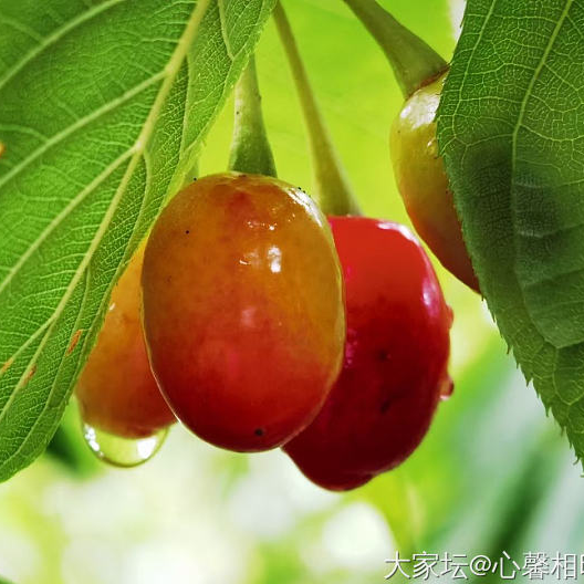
Input: How wide is the ripe cherry at <243, 309> where the fingers would close on it in cm? Roughly is fine.
Output: 1 cm
Input: Depth reading at the ripe cherry at <243, 309> in cm? Roughly is fine.
Output: 8 cm
Input: What's the spatial distance between the ripe cherry at <243, 309> and the water droplet at <123, 447> in cm? Roughly is fine.
Output: 2 cm
